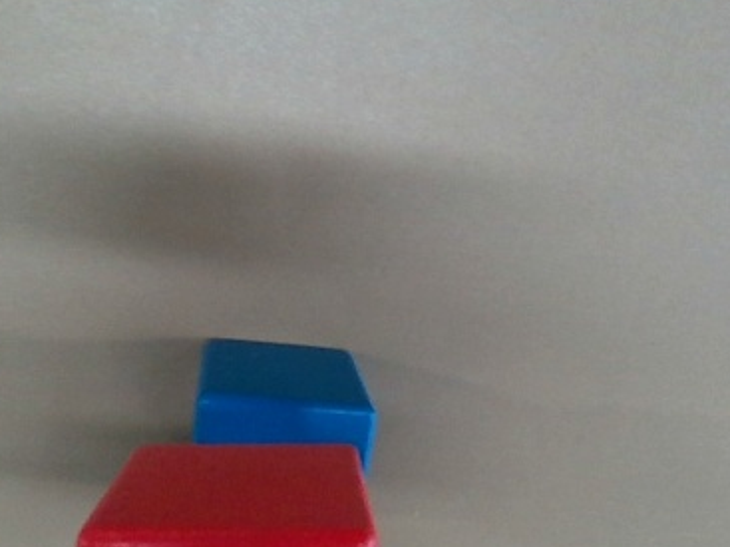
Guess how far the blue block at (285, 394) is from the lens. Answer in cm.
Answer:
21.2
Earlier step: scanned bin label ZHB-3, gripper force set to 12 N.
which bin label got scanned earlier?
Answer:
The scanned bin label was ZHB-3.
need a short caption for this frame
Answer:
Two colored blocks on a plain gray surface
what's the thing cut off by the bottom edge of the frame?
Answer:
It's a red block with smooth, rounded edges.
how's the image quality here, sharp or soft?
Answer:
It's a bit soft and grainy, with blurry shadows on the surface.
